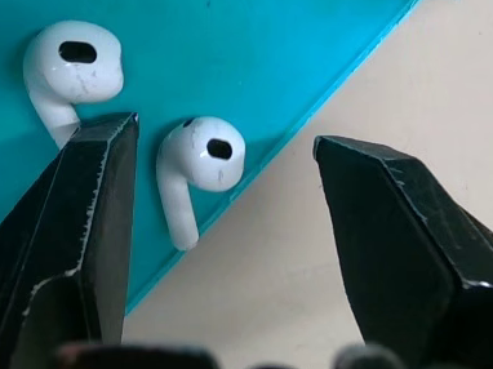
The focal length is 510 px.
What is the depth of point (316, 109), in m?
0.116
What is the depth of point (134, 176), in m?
0.107
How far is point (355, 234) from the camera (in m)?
0.092
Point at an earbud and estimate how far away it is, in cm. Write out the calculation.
Location: (201, 155)
Opposite edges: (165, 213), (227, 123)
Size in pixels = √((227 − 165)² + (213 − 123)²) = 109 px
Real size ≈ 2.3 cm
Distance = focal length × real size ÷ size in pixels = 510 × 2.3 ÷ 109 = 10.8 cm
